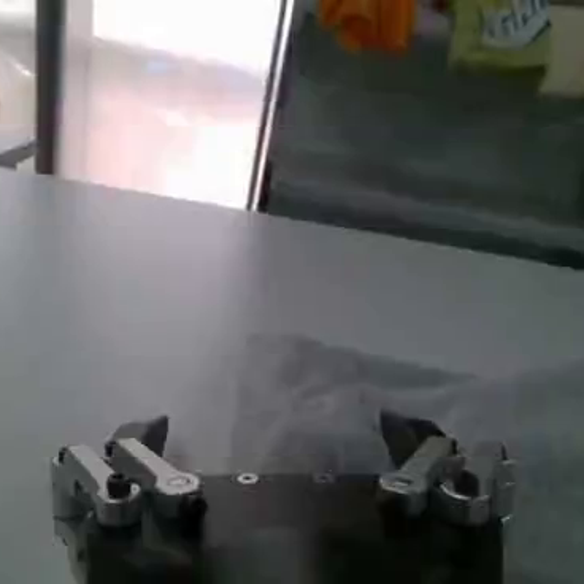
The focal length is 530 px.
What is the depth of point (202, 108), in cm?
161.8
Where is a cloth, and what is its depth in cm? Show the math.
Location: (375, 27)
Opposite edges: (324, 26), (413, 26)
Apparent size = 413 − 324 = 89 px
Actual size ≈ 16.8 cm
Distance from the camera = focal length × actual size ÷ apparent size = 530 × 16.8 ÷ 89 = 100.0 cm
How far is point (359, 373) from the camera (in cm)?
29.2
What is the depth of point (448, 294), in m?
0.460
